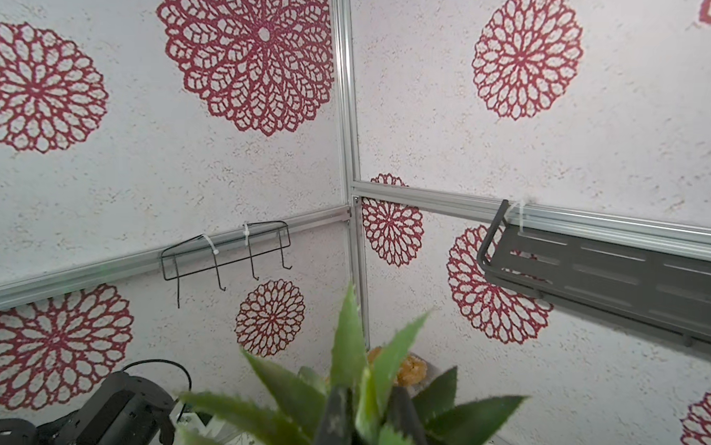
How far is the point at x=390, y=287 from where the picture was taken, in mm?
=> 887mm
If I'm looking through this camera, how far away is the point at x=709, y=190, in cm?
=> 39.0cm
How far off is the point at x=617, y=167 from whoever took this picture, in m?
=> 0.456m
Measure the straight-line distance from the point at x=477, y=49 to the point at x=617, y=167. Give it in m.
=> 0.276m
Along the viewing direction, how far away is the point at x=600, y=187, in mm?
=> 477mm
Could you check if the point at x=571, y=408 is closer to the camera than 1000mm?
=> yes
